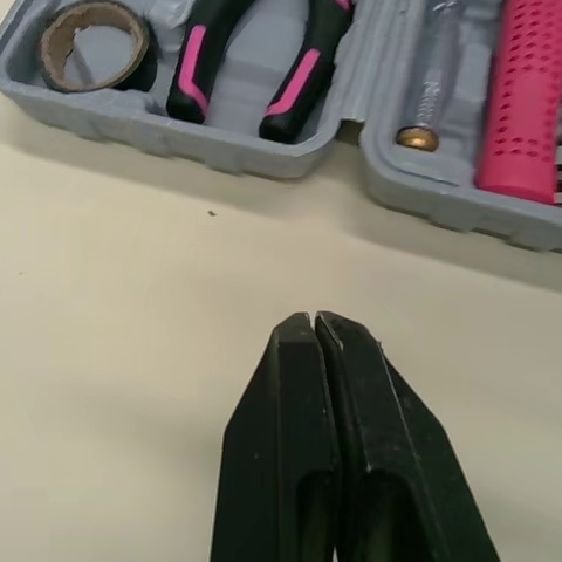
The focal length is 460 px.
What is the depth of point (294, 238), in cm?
14.8
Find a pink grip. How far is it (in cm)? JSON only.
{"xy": [519, 157], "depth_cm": 13.1}
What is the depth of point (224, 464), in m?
0.06
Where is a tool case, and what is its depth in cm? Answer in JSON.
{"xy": [381, 57], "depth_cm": 14.3}
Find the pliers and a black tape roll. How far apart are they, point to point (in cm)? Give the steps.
Pliers: pixel (214, 18), depth ≈ 15.3 cm
Black tape roll: pixel (144, 55), depth ≈ 15.3 cm
Gap in the image plane ≈ 2.7 cm
Depth gap = 15.3 − 15.3 = 0.0 cm
Distance = √(gap in the image plane² + depth gap²) = √(2.7² + 0.0²) = 2.7 cm
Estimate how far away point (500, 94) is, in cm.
14.4
